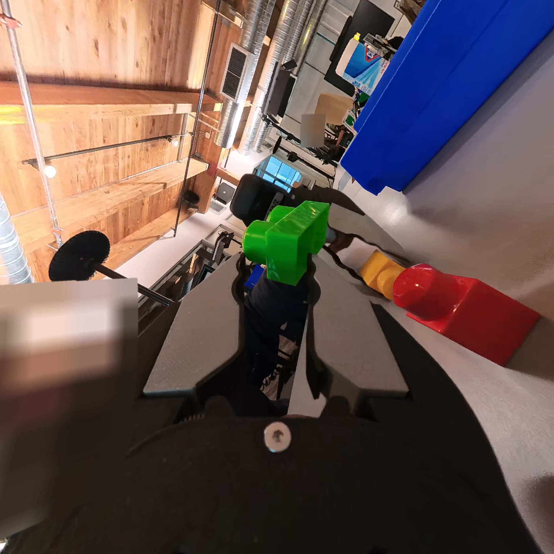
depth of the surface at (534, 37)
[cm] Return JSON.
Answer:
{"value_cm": 21.6}
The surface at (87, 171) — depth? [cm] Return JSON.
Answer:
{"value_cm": 298.8}
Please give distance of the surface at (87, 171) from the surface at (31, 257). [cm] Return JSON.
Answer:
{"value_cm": 125.2}
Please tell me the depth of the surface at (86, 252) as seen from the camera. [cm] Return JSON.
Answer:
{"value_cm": 146.0}
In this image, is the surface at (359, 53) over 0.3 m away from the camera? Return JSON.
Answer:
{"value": true}
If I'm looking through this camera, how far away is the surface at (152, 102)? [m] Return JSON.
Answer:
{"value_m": 2.977}
